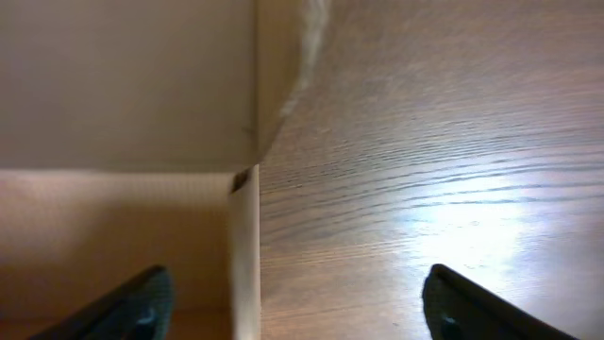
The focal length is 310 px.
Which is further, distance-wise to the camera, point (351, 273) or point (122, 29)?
point (351, 273)

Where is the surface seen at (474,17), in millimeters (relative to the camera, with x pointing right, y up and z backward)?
(85, 77, -152)

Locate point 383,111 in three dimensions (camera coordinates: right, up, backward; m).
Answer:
(0.043, 0.032, -0.164)

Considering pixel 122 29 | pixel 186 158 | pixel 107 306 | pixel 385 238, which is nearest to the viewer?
pixel 107 306

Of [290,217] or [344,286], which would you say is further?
[344,286]

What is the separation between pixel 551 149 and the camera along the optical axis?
7.16 inches

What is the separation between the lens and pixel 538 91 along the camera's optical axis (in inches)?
6.63

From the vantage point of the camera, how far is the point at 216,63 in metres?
0.15

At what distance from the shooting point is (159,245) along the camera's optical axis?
17.9 cm

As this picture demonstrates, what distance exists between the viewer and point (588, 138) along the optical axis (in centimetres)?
18.2

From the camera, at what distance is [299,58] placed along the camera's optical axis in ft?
0.49

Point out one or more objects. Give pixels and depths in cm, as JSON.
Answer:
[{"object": "table", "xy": [302, 316], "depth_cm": 21.1}]

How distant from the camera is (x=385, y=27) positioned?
14.9 cm

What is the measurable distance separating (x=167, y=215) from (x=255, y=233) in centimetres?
5.1

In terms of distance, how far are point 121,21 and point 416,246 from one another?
0.20 metres

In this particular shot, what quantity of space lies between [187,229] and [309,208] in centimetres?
7.2

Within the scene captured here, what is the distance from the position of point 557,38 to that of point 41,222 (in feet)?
0.97

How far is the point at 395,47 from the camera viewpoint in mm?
153
